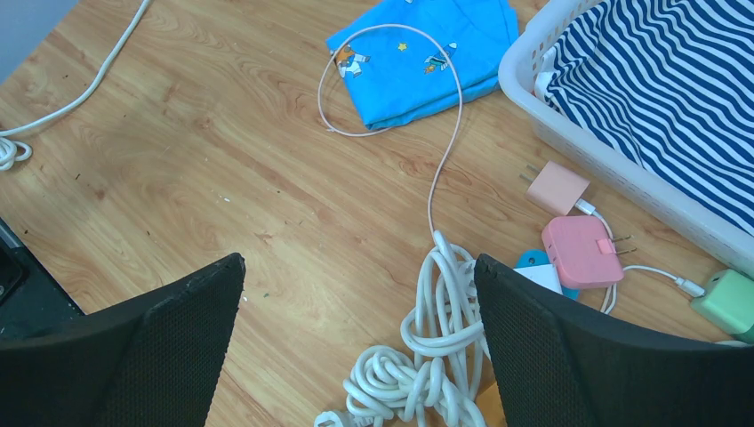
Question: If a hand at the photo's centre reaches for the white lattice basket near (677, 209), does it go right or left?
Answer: Right

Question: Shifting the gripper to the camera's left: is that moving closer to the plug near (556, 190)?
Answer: No

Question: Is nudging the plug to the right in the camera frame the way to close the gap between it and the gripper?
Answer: No

